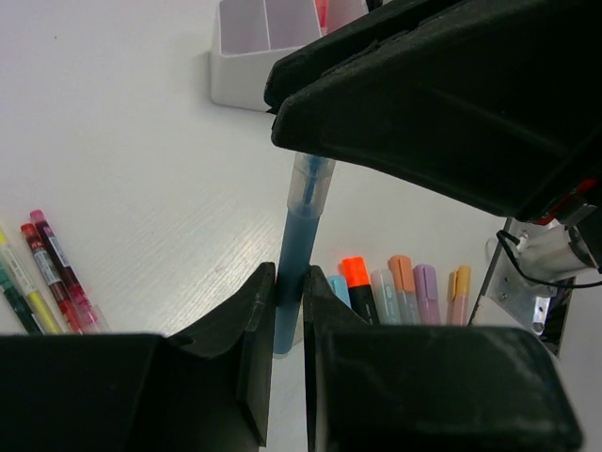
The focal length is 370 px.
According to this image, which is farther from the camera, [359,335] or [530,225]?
[530,225]

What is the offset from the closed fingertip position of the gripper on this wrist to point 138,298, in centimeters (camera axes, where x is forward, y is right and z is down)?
(16.6, -13.6, 4.2)

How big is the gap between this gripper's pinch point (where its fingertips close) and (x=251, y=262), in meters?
0.222

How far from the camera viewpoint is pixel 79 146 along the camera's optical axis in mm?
352

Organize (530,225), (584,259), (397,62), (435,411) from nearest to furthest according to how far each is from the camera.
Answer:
1. (435,411)
2. (397,62)
3. (584,259)
4. (530,225)

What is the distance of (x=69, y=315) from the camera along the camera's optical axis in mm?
287

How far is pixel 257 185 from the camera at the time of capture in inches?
15.98

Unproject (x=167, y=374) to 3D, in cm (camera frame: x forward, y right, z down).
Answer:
(4.2, -1.5, 1.6)

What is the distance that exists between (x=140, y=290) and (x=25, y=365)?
1.018 ft

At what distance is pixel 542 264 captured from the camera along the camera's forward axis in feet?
1.506

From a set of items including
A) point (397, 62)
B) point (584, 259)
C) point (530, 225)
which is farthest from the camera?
point (530, 225)

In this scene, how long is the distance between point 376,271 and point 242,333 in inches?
13.52

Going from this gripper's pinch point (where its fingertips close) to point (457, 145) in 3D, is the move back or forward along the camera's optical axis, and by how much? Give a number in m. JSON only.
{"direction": "back", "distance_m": 0.052}

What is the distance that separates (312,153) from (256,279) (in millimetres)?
49

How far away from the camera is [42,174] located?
1.080 feet

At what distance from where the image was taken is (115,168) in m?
0.356

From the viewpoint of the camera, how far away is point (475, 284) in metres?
0.461

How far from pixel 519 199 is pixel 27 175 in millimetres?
380

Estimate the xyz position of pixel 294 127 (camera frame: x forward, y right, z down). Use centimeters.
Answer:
(9.0, -0.2, -2.5)

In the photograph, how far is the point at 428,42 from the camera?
80 millimetres

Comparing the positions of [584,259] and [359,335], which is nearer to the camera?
[359,335]

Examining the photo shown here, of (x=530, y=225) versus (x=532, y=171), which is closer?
(x=532, y=171)

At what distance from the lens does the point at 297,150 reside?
9.5 centimetres

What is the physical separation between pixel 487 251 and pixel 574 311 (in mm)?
153

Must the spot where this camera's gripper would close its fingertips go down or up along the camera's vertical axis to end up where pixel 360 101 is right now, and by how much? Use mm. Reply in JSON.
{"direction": "up", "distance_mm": 47}

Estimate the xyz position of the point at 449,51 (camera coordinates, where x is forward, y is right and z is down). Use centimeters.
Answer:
(8.1, 3.2, -4.0)

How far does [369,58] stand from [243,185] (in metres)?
0.326
